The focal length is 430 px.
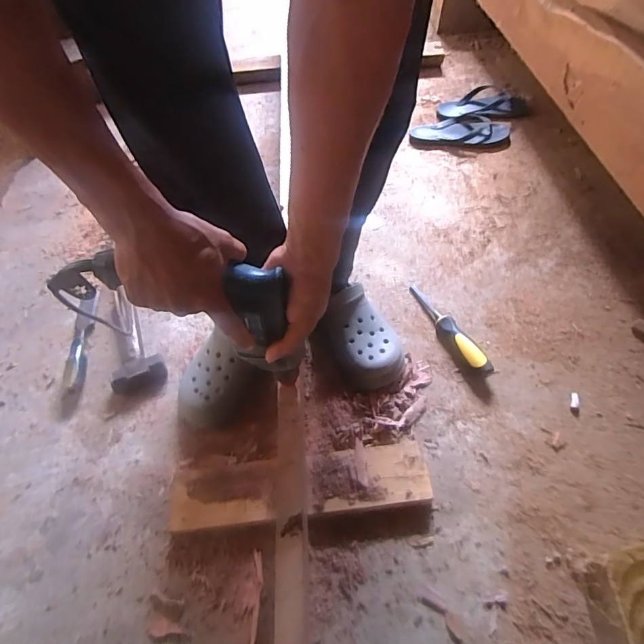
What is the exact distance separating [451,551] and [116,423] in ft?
1.805

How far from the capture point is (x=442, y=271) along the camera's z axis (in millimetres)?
877

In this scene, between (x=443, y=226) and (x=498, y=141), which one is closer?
(x=443, y=226)

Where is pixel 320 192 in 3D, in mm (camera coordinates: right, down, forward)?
(-1, -112, 370)

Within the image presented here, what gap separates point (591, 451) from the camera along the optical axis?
65.1cm

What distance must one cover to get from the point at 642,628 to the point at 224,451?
530mm

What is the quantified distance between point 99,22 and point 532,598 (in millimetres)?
803

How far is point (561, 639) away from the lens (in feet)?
1.705

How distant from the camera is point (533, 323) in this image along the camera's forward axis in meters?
0.790

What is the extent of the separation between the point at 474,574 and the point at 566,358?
1.285 ft

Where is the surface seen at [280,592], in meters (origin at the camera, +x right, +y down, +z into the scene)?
(-0.043, 0.281, 0.446)

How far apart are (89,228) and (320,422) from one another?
2.389 ft

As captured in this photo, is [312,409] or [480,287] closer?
[312,409]

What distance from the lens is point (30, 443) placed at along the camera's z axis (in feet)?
2.290

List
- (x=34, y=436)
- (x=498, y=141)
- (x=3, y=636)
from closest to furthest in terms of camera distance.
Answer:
(x=3, y=636)
(x=34, y=436)
(x=498, y=141)

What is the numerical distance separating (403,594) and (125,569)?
373mm

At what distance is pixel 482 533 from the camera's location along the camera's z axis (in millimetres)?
592

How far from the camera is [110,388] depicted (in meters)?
0.750

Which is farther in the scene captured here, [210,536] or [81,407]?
[81,407]

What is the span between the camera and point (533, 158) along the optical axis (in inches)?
42.99

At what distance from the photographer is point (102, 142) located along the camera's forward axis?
0.986 feet

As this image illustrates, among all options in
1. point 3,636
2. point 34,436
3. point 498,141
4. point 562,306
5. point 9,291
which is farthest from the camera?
point 498,141

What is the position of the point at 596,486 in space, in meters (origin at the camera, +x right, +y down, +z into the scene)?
(0.400, 0.239, 0.625)
